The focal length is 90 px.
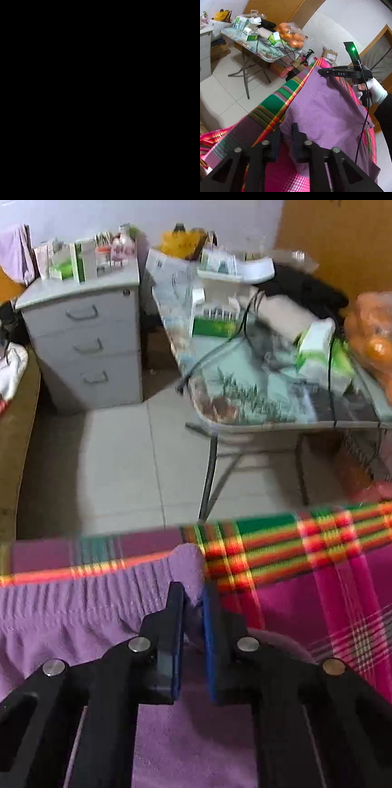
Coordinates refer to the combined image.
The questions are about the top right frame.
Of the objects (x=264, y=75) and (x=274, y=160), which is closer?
(x=274, y=160)

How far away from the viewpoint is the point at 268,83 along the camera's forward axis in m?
1.126

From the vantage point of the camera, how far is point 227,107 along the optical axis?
0.669 metres

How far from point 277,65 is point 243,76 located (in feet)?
1.621

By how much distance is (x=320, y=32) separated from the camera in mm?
1164

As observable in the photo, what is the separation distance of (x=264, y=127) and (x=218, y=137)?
0.414ft

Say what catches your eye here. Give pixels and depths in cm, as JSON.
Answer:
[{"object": "purple garment", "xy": [325, 110], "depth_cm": 20.2}]

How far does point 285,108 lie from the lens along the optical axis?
0.528 ft

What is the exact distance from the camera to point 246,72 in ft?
3.373

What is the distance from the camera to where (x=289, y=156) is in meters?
0.109

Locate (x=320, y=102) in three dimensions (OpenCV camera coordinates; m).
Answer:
(0.057, 0.015, 0.210)

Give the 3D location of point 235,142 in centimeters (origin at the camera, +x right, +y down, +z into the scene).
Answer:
(-7.4, 5.8, 8.5)

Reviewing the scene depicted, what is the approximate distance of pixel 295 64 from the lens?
131.3cm

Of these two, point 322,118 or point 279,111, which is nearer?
point 279,111

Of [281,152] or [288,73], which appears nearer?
[281,152]

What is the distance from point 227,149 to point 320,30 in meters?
1.614

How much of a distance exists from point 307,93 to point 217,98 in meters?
0.901

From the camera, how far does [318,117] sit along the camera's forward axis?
0.593ft
